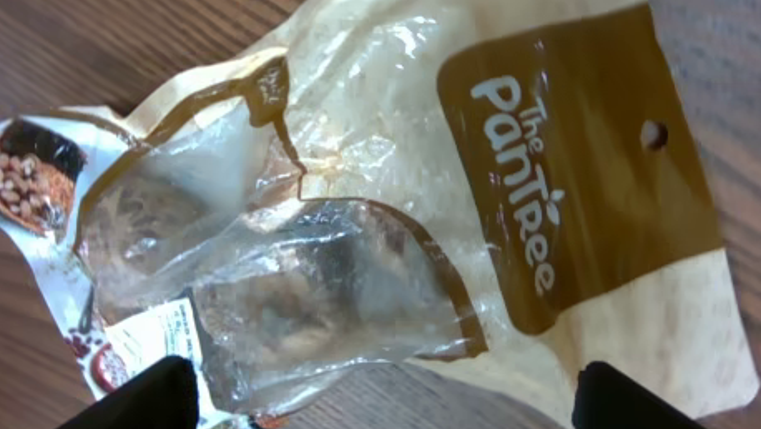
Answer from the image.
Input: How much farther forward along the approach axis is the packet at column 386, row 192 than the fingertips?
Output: ~6.7 centimeters
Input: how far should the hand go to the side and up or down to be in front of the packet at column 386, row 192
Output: 0.1 centimeters left, 0.7 centimeters up
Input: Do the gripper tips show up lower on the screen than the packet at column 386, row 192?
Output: yes
